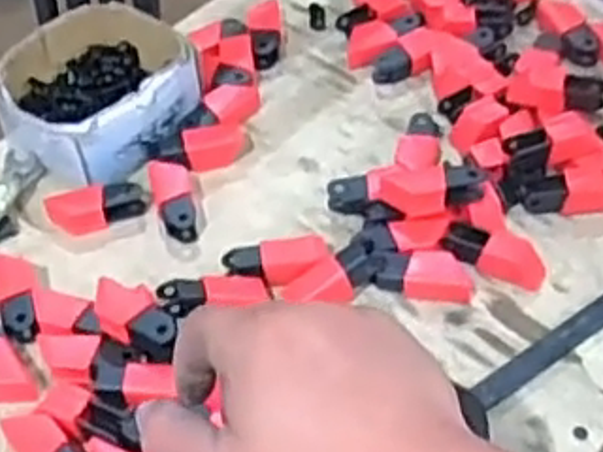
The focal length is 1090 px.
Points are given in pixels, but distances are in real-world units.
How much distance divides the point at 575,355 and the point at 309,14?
1.725 feet

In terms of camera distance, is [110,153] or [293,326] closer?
[293,326]

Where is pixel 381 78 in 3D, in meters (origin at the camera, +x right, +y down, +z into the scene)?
(0.084, -0.155, 1.148)

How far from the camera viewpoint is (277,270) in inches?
36.39

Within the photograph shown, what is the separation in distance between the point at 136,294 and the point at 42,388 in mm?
105

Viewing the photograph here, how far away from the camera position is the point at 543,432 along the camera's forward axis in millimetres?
830

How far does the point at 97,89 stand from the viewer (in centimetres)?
110.5

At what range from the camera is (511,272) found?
944 millimetres

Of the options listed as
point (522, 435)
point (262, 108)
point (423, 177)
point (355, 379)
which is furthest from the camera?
point (262, 108)

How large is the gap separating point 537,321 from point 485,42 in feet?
1.162

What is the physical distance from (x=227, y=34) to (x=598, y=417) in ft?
1.892

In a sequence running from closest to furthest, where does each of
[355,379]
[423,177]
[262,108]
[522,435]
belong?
1. [355,379]
2. [522,435]
3. [423,177]
4. [262,108]

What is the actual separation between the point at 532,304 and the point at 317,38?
417mm

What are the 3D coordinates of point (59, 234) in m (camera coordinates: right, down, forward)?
(-0.224, 0.008, 1.002)

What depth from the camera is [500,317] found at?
2.995 ft

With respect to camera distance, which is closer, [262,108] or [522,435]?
[522,435]

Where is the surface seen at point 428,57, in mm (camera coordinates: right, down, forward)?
(132, -175, 1137)

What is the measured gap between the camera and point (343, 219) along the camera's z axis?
3.307 ft

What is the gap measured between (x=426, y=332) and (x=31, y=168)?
0.414 metres

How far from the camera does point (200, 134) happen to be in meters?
1.065

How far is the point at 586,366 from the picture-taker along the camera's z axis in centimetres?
88.3

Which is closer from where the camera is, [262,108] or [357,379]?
[357,379]

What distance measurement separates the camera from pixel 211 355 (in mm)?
434
